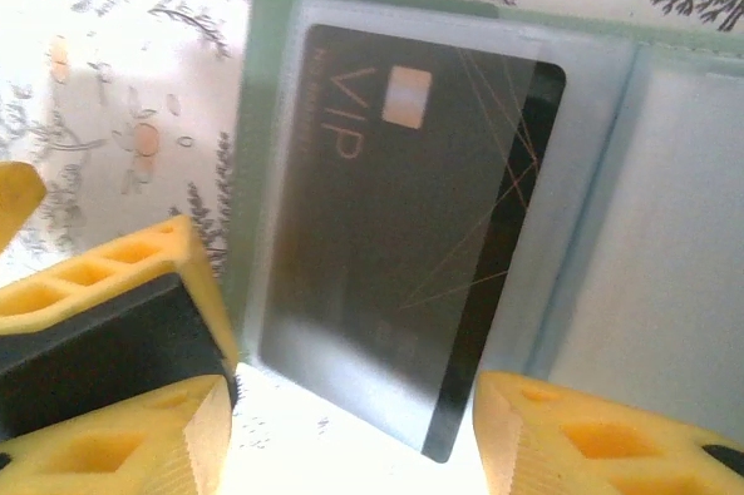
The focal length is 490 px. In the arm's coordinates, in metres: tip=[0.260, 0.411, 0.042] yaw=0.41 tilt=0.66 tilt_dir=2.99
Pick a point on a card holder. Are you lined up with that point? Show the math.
Card holder: at (261, 97)
Where the gripper would land if it went straight down: (407, 353)
Offset right in the picture ≈ -0.044 m
Offset up in the picture ≈ 0.063 m
Picture right, in the arm's axes = (cos(yaw), sin(yaw)) = (cos(0.41), sin(0.41)) = (0.917, 0.399)
Picture up, in the arm's axes = (-sin(yaw), cos(yaw)) = (-0.399, 0.917)
Move = offset right × picture right + offset up × picture up = -0.044 × (0.917, 0.399) + 0.063 × (-0.399, 0.917) = (-0.065, 0.040) m
New position = tip + move = (0.260, 0.411) + (-0.065, 0.040) = (0.195, 0.451) m
Distance to move = √((-0.065)² + 0.040²) = 0.076 m
Lined up (within 0.02 m)? 0.076 ≥ 0.02, so no
